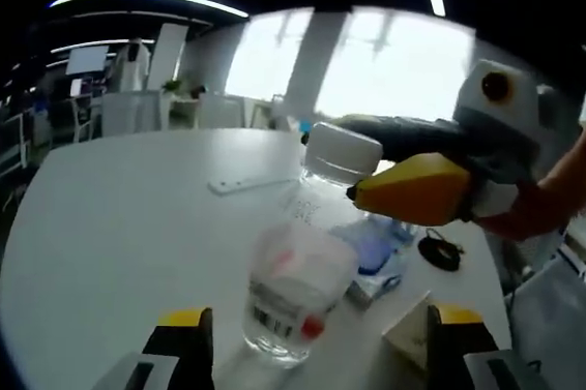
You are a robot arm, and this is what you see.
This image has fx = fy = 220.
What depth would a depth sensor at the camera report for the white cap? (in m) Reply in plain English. Looking through the camera, the white cap is about 0.082 m away.
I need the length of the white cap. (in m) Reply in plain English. The true length of the white cap, not its pixel size, is 0.030 m.
